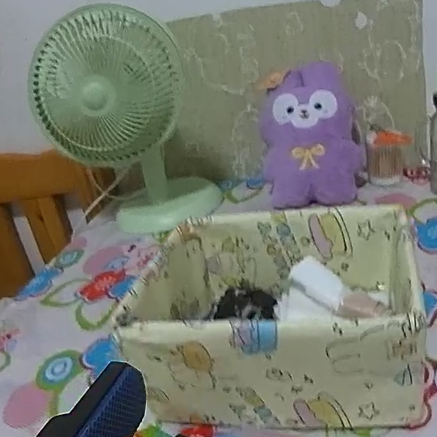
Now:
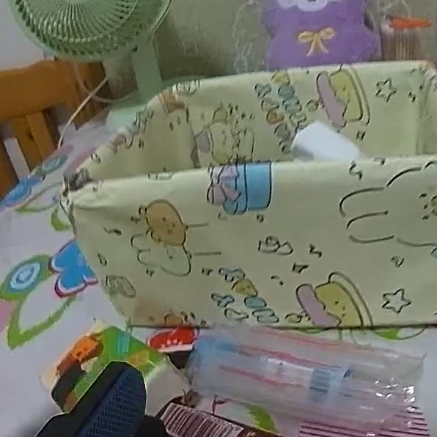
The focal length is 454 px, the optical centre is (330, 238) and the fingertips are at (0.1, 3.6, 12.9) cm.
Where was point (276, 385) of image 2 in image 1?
out of view
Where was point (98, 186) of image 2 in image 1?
[143, 326]
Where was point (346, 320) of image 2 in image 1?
[331, 423]
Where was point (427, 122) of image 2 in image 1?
[396, 267]
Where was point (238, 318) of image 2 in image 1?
[249, 421]
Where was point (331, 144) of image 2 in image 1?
[320, 278]
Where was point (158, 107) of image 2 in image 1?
[176, 239]
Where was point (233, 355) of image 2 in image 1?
out of view
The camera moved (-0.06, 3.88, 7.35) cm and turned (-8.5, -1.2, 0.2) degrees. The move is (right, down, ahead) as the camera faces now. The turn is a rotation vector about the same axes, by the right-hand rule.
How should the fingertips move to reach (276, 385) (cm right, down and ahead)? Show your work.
In image 1: out of view, so can't triangulate
Depth: about 19.1 cm
Right of the camera: about -2.4 cm
Down from the camera: about 6.5 cm
Offset = (right, down, depth) - fingertips = (-2.4, 6.5, 19.1) - (0.1, 3.6, 12.9) = (-2.5, 2.9, 6.2) cm
Is that point where the fingertips would close? no
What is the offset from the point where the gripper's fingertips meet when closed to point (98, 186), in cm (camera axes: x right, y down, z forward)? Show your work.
In image 1: (143, 326)
Lens distortion: too large to triangulate
Depth: about 18.5 cm
Right of the camera: about -10.5 cm
Down from the camera: about -2.3 cm
Offset = (right, down, depth) - fingertips = (-10.5, -2.3, 18.5) - (0.1, 3.6, 12.9) = (-10.6, -5.9, 5.6) cm
Is that point where the fingertips would close? no
